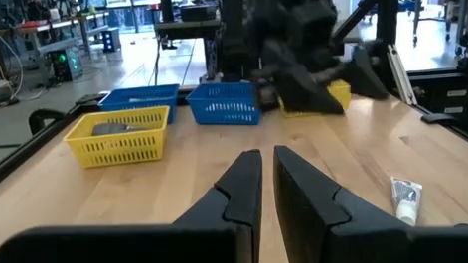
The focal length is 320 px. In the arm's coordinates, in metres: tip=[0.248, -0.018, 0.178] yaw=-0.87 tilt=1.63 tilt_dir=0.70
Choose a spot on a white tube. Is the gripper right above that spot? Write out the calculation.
White tube: pixel (406, 190)
Where the gripper would land: below the picture
Error right in the picture ≈ 0.179 m
Error up in the picture ≈ 0.232 m
Picture right, in the arm's axes = (cos(yaw), sin(yaw)) = (cos(-0.87), sin(-0.87)) = (0.645, -0.764)
Picture up, in the arm's axes = (-sin(yaw), cos(yaw)) = (0.764, 0.645)
Move = error right × picture right + error up × picture up = 0.179 × (0.645, -0.764) + 0.232 × (0.764, 0.645) = (0.293, 0.013) m
New position = tip + move = (0.248, -0.018) + (0.293, 0.013) = (0.541, -0.005) m
Distance to move = √(0.293² + 0.013²) = 0.293 m
Lined up (within 0.02 m)? 0.293 ≥ 0.02, so no
